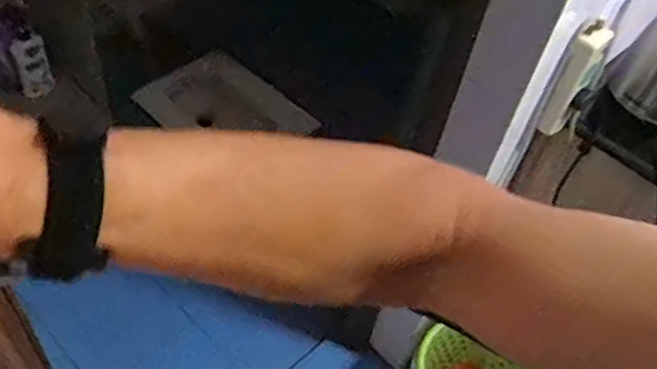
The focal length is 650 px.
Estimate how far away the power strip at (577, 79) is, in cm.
93.7
